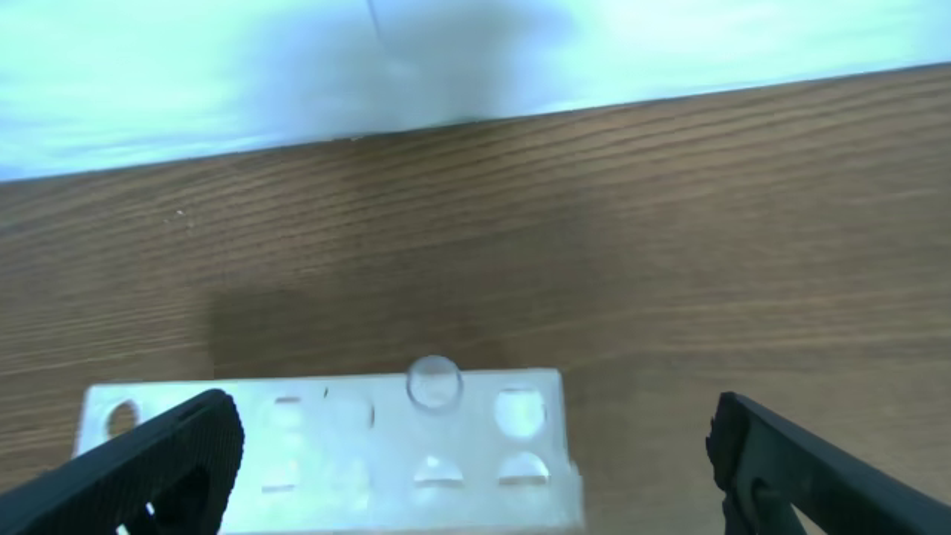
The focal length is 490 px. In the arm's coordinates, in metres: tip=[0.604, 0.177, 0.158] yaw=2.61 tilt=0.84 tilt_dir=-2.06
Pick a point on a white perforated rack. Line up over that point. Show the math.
White perforated rack: at (364, 461)
Going straight down, the gripper lands at: (483, 432)
Gap right in the image ~ -0.044 m
Gap up in the image ~ -0.012 m
Image right, in the arm's axes = (cos(yaw), sin(yaw)) = (cos(2.61), sin(2.61)) = (-0.862, 0.507)
Image up, in the arm's axes = (-sin(yaw), cos(yaw)) = (-0.507, -0.862)
Move = gap right * image right + gap up * image up = -0.044 * (-0.862, 0.507) + (-0.012) * (-0.507, -0.862) = (0.044, -0.012) m
New position = tip + move = (0.604, 0.177) + (0.044, -0.012) = (0.648, 0.165) m
Distance to move = sqrt(0.044**2 + (-0.012)**2) = 0.046 m
Lined up to begin with (within 0.02 m)? 0.046 >= 0.02, so no
